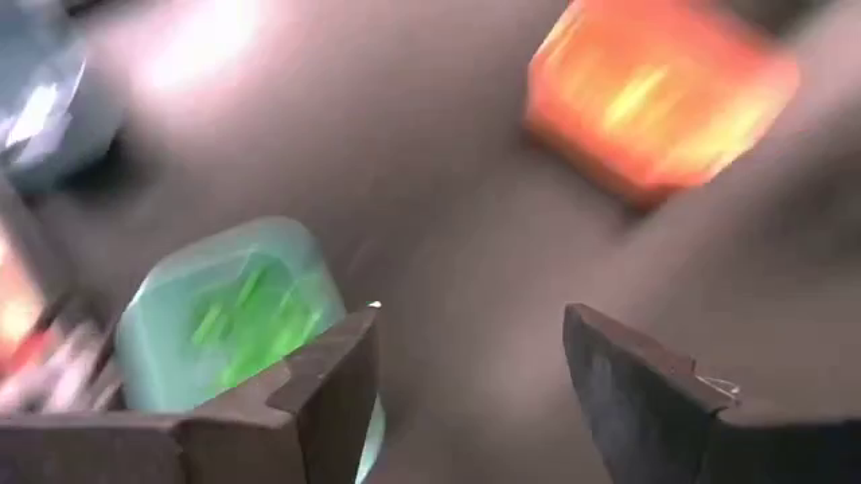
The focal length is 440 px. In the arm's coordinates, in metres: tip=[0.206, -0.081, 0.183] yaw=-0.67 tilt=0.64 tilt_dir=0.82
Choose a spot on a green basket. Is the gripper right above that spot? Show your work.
Green basket: at (215, 316)
Going straight down, the gripper lands at: (434, 358)
Error right in the image ≈ -0.142 m
Error up in the image ≈ 0.024 m
Image right, in the arm's axes = (cos(yaw), sin(yaw)) = (cos(-0.67), sin(-0.67)) = (0.784, -0.621)
Image up, in the arm's axes = (-sin(yaw), cos(yaw)) = (0.621, 0.784)
Move = error right × image right + error up × image up = -0.142 × (0.784, -0.621) + 0.024 × (0.621, 0.784) = (-0.096, 0.107) m
Goal = tip + move = (0.206, -0.081) + (-0.096, 0.107) = (0.110, 0.026) m
Length of the move = √((-0.096)² + 0.107²) = 0.144 m
Lined up (within 0.02 m)? 0.144 ≥ 0.02, so no
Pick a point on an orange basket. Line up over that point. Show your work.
Orange basket: at (651, 93)
Going straight down, the gripper lands at: (434, 358)
Error right in the image ≈ 0.159 m
Error up in the image ≈ 0.187 m
Image right, in the arm's axes = (cos(yaw), sin(yaw)) = (cos(-0.67), sin(-0.67)) = (0.784, -0.621)
Image up, in the arm's axes = (-sin(yaw), cos(yaw)) = (0.621, 0.784)
Move = error right × image right + error up × image up = 0.159 × (0.784, -0.621) + 0.187 × (0.621, 0.784) = (0.241, 0.048) m
Goal = tip + move = (0.206, -0.081) + (0.241, 0.048) = (0.447, -0.033) m
Length of the move = √(0.241² + 0.048²) = 0.246 m
Already lined up (within 0.02 m)? 0.246 ≥ 0.02, so no
